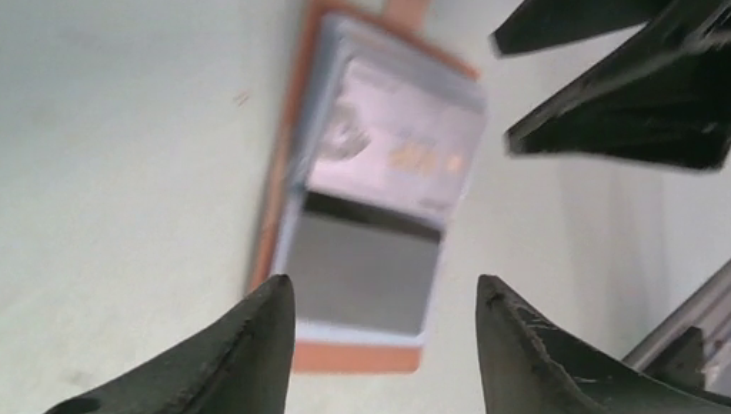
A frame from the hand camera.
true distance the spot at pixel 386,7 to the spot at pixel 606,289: 26.5 cm
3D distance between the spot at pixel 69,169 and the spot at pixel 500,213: 22.6 cm
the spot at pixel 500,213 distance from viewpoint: 34.8 cm
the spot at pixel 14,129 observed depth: 19.4 cm
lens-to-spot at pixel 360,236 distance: 26.8 cm
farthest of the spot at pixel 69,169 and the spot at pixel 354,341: the spot at pixel 354,341
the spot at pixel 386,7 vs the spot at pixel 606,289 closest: the spot at pixel 386,7
